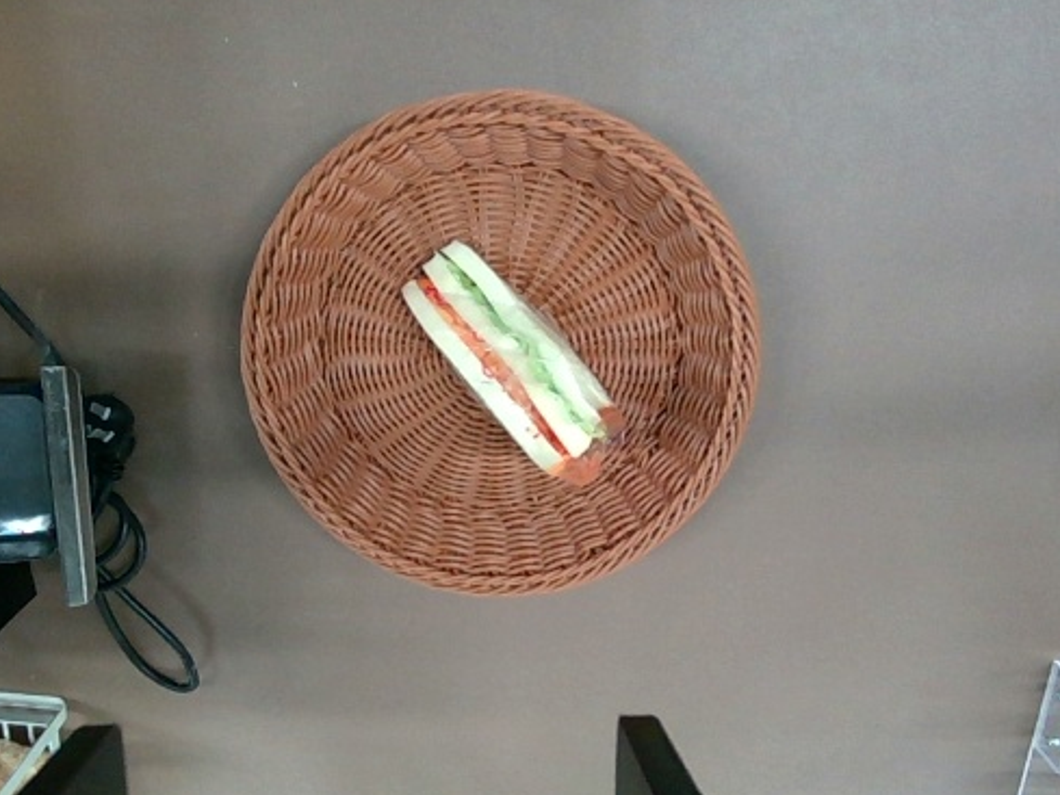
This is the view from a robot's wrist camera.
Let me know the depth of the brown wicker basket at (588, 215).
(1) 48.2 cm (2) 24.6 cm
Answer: (1)
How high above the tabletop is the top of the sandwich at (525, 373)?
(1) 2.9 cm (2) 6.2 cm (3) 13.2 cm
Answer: (3)
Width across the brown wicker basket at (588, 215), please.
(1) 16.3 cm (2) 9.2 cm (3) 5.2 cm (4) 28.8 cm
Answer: (4)
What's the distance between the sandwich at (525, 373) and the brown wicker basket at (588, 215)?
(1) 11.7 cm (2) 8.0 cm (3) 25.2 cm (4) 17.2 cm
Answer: (1)
